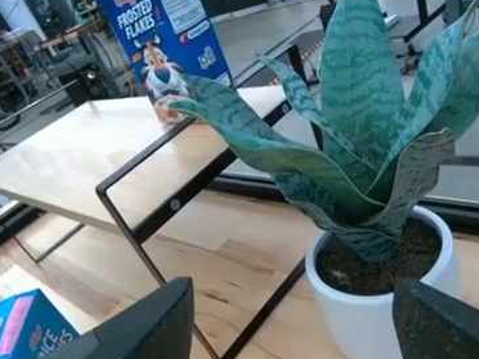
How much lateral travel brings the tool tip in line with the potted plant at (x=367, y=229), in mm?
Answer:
54 millimeters right, more or less.
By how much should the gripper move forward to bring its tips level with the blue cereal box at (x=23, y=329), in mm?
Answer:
About 141 millimeters.
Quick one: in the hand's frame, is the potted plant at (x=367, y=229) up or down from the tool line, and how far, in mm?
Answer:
You'd move 37 millimeters down.
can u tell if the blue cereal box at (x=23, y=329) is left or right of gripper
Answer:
Left, judging by the image.
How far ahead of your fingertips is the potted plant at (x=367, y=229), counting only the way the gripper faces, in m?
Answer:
Still 0.14 meters.
